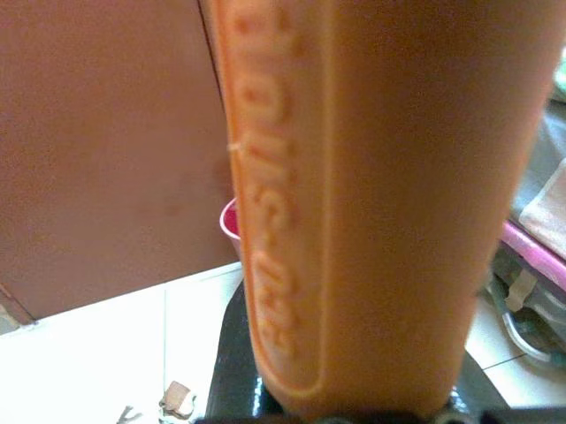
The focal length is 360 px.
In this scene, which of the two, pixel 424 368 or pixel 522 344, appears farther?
pixel 522 344

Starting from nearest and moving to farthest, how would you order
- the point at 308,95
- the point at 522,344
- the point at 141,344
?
the point at 308,95
the point at 522,344
the point at 141,344

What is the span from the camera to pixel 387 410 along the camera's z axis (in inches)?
2.56

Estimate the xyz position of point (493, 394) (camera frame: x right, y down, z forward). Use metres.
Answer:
(0.036, 0.032, 0.063)

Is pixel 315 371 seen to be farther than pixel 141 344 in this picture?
No

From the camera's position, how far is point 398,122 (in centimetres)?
4.5

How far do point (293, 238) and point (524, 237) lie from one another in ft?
2.612

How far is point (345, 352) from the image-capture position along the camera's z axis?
62 millimetres

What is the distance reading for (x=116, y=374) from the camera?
94.8 cm

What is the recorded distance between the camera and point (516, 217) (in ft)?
2.399

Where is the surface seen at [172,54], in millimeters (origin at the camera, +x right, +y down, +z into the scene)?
(-266, -365, 842)

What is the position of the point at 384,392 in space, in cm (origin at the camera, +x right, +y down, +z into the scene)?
(1.7, 3.2, 6.3)

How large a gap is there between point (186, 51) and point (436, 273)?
3.010ft

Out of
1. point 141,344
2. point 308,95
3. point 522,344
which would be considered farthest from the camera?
point 141,344

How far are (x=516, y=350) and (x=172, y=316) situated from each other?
92.1cm

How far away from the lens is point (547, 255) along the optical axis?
2.175ft

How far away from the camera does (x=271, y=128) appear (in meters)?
0.051

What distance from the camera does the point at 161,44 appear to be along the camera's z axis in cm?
82.7

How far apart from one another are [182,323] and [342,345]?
108.2cm

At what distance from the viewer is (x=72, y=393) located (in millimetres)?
924

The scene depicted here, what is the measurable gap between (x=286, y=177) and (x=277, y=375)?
0.040 m

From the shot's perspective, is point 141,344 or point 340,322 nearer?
point 340,322

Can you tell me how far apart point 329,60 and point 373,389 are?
0.055 m
